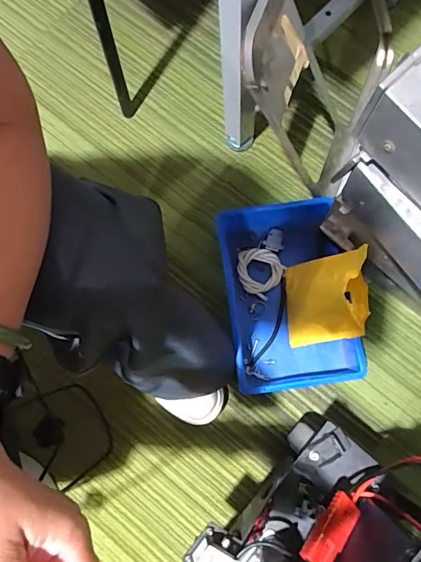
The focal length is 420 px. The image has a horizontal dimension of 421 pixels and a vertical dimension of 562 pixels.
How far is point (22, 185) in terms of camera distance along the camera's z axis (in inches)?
10.15

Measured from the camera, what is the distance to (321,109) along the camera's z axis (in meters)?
0.855

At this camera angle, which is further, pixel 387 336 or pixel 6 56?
pixel 387 336

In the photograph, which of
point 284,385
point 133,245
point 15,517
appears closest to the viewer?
point 15,517

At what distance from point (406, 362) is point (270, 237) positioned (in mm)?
330

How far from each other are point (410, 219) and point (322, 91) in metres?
0.526

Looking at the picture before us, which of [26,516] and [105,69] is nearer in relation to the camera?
[26,516]

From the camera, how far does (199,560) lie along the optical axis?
47.5cm

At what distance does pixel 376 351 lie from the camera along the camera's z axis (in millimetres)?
717

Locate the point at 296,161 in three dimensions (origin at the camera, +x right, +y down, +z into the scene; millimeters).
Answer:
(134, -180, 636)

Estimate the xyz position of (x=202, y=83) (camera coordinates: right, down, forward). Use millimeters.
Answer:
(-11, -404, 886)

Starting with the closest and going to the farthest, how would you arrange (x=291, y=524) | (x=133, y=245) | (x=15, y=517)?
(x=15, y=517)
(x=133, y=245)
(x=291, y=524)

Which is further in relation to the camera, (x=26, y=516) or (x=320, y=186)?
(x=320, y=186)

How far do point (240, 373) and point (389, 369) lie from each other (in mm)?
277

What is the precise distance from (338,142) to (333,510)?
60.9cm

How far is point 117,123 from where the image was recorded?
2.872 feet

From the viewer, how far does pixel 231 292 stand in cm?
67.7

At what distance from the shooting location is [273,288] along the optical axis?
0.736m

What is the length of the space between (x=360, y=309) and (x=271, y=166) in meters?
0.351

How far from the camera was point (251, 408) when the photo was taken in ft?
2.329

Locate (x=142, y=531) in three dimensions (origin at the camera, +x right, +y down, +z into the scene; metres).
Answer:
(-0.109, 0.415, 0.683)

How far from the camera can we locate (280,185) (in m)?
0.812

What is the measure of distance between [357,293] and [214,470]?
14.88 inches
